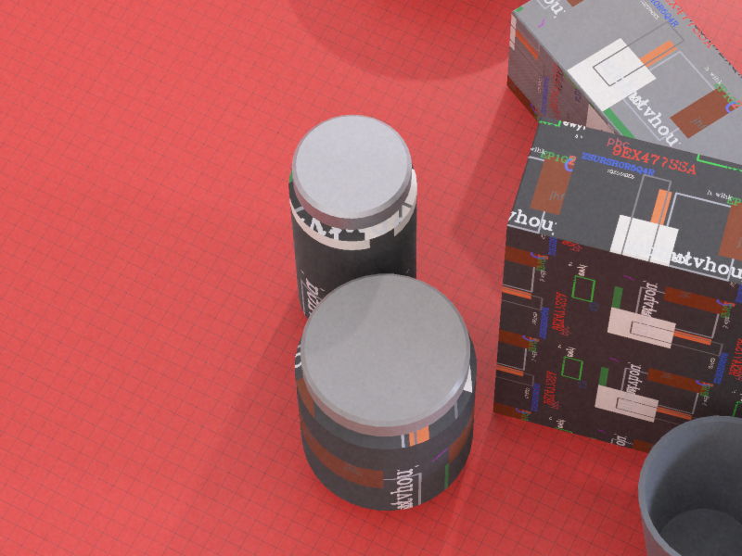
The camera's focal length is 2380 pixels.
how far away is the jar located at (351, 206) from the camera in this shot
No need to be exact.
110 cm
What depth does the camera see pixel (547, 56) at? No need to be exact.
121 cm
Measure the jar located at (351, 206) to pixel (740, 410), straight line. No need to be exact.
21 cm
